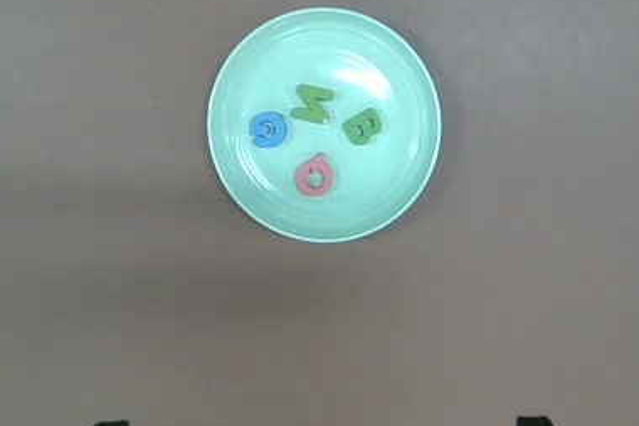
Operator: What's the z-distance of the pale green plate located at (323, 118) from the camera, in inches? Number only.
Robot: 22.5
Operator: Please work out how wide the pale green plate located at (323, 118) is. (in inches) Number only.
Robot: 7.8
